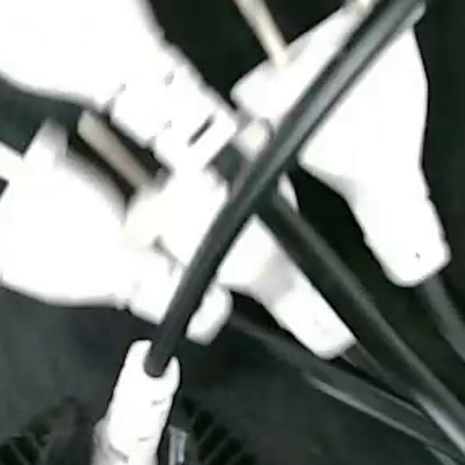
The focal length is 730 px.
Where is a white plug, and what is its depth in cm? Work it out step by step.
Pixel: (51, 242)
Edges: (25, 294), (54, 125)
Size in pixels = sqrt((54 - 25)^2 + (294 - 125)^2) = 171 px
Physical size: about 2.6 cm
Depth = focal length * physical size / size in pixels = 730 * 2.6 / 171 = 11.1 cm
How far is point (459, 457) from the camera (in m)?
0.117
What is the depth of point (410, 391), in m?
0.112
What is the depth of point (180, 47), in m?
0.104
